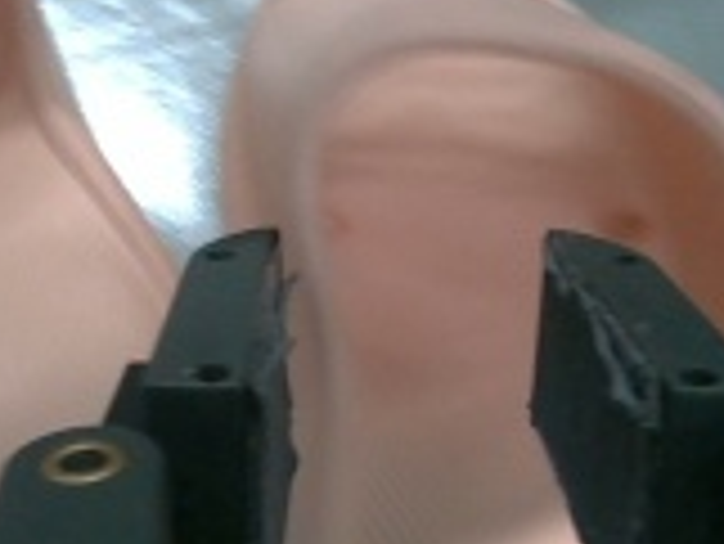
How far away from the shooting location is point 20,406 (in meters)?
0.164

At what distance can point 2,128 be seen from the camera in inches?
8.98

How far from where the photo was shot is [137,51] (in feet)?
0.995

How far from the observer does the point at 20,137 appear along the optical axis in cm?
22.5

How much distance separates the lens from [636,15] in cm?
33.5

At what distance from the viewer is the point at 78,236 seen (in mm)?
199

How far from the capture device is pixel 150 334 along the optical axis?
0.181 metres

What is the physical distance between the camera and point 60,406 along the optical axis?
16.5 cm
